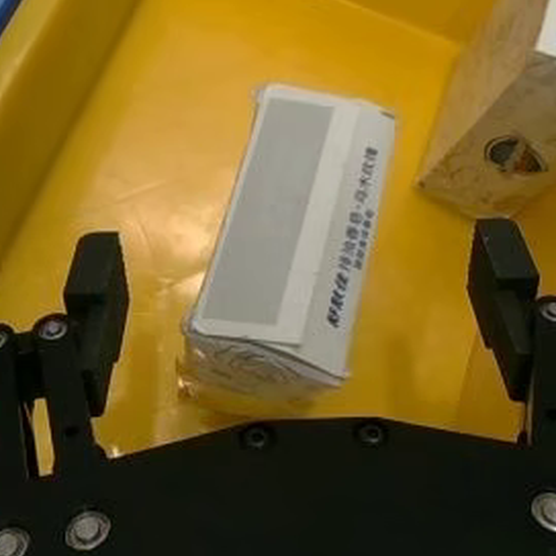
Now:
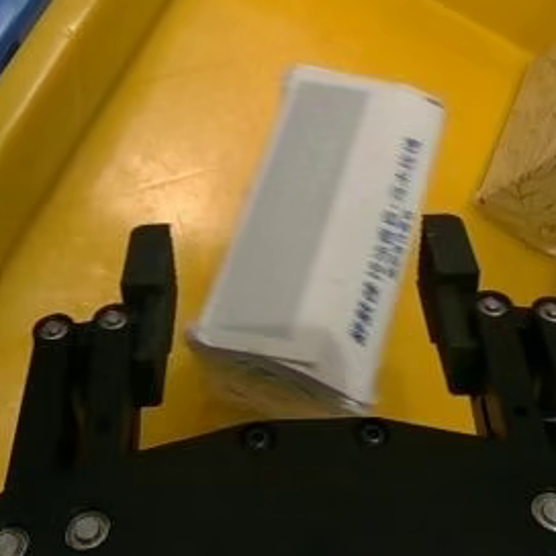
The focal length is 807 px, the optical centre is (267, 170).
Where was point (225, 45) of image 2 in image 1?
[175, 70]
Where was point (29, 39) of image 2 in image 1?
out of view
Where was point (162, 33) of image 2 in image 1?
[116, 65]
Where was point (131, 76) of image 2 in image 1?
[91, 106]
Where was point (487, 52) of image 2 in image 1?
[418, 48]
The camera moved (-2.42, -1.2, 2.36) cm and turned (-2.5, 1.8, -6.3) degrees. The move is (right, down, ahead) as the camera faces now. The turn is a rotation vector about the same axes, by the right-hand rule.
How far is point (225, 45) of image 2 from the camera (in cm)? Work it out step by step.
Match in image 1: (175, 70)
Lens distortion: small
Corrected for the turn = (175, 70) rotated by (2.5, -1.8, 6.3) degrees = (162, 23)
Shift in x = 162 − 225 = -63 px
Pixels from centre = 162 − 267 = -105 px
Depth = (focal length × move right − pixels from centre × move ahead) ÷ shift = (807 × (-2.42) − (-105) × 2.36) ÷ (-63) = (-1952.94 − (-247.8)) ÷ (-63) = -1705.14 ÷ (-63) = 27.1 cm
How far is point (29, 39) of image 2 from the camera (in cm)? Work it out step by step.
Match in image 1: out of view, so can't triangulate
Depth by eye ≈ 18.1 cm
